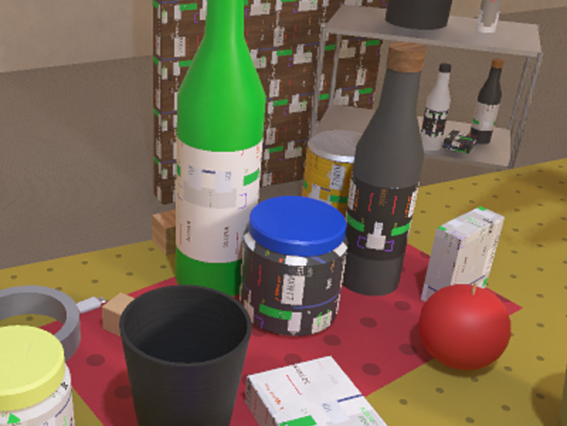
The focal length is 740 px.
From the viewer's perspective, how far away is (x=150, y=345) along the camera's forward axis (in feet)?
1.694

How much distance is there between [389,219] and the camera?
677 millimetres

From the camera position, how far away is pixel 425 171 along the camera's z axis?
9.004 feet

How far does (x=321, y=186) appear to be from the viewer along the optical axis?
2.447ft

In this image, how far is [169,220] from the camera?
0.748 m
